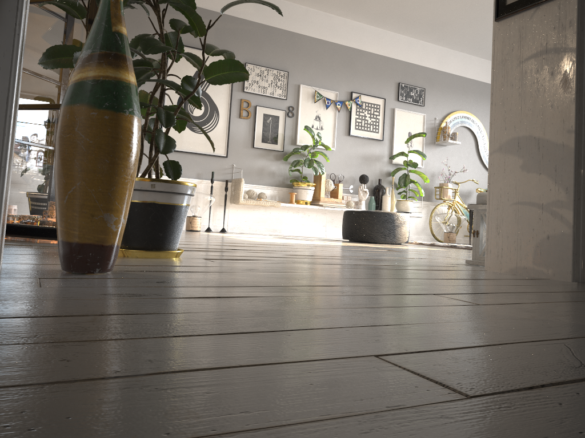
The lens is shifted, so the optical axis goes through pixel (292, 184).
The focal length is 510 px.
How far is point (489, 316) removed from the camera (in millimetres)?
1036

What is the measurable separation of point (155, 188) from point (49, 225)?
35.1 inches

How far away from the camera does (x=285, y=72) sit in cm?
642

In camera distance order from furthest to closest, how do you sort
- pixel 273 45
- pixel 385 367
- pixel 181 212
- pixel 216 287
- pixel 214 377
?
pixel 273 45 > pixel 181 212 > pixel 216 287 > pixel 385 367 > pixel 214 377

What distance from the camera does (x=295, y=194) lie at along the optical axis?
20.4ft

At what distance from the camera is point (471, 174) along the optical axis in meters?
7.95

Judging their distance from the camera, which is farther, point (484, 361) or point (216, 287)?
point (216, 287)

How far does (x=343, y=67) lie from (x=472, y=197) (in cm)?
299

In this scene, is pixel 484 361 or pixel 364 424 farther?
pixel 484 361

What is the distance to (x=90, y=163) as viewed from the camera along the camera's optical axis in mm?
1260

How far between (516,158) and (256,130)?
425cm

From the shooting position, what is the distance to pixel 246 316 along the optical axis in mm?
865

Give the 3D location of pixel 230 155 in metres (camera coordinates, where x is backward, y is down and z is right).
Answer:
(-6.05, -0.35, -0.74)

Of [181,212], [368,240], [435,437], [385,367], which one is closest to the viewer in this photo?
[435,437]

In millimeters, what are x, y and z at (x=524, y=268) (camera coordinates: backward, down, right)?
(-2154, 360, 990)

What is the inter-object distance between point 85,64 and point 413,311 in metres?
1.01

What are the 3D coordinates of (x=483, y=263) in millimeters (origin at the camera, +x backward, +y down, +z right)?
(-2626, 412, 990)

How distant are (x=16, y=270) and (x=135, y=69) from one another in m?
1.04

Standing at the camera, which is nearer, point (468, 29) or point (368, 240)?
point (368, 240)

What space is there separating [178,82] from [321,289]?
4.89 m

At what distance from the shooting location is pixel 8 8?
1087mm

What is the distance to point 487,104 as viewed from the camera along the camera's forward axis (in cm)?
818

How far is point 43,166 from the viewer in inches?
97.1
